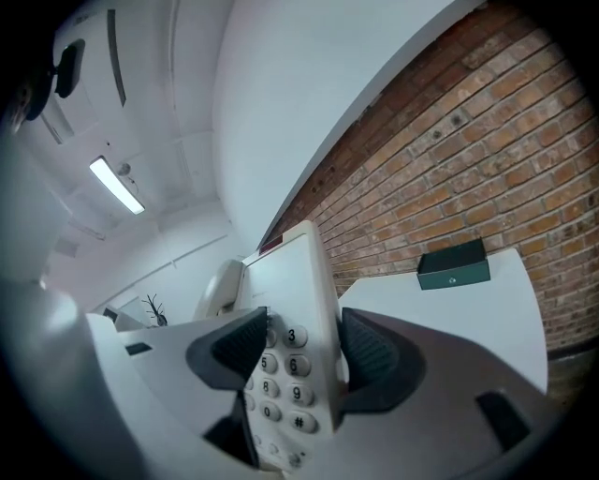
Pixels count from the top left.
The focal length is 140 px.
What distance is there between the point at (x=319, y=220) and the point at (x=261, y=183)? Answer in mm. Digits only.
548

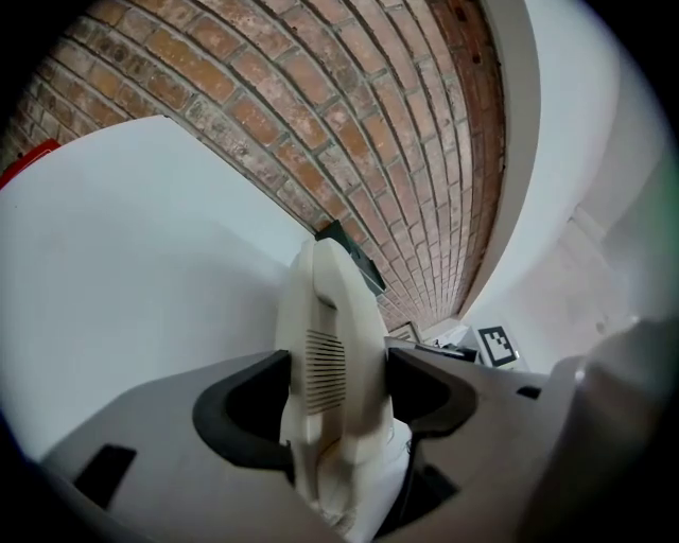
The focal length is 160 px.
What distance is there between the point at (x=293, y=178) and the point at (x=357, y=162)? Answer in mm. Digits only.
146

